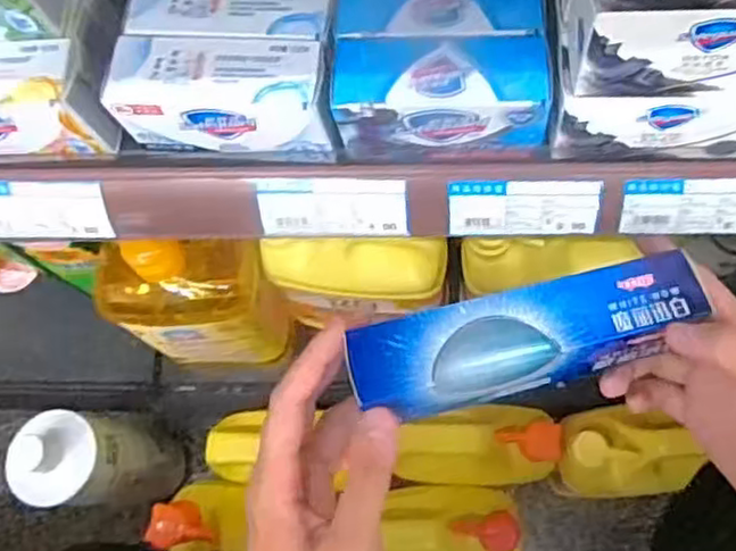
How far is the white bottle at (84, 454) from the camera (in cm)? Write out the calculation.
Edges: (3, 461), (187, 461)
Real size ≈ 16.8 cm
Apparent size = 187 - 3 = 184 px
Focal length ≈ 760 px
Depth = focal length × real size / apparent size = 760 × 16.8 / 184 = 69.4 cm
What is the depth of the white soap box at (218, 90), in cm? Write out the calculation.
Edges: (101, 92), (322, 101)
Real size ≈ 10.9 cm
Apparent size = √((322 - 101)² + (101 - 92)²) = 221 px
Depth = focal length × real size / apparent size = 760 × 10.9 / 221 = 37.5 cm
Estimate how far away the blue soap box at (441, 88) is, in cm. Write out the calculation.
Edges: (328, 98), (553, 95)
Real size ≈ 10.9 cm
Apparent size = √((553 - 328)² + (98 - 95)²) = 225 px
Depth = focal length × real size / apparent size = 760 × 10.9 / 225 = 36.8 cm
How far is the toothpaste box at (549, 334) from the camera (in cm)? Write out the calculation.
Edges: (348, 382), (707, 297)
Real size ≈ 18.7 cm
Apparent size = √((707 - 348)² + (382 - 297)²) = 369 px
Depth = focal length × real size / apparent size = 760 × 18.7 / 369 = 38.5 cm
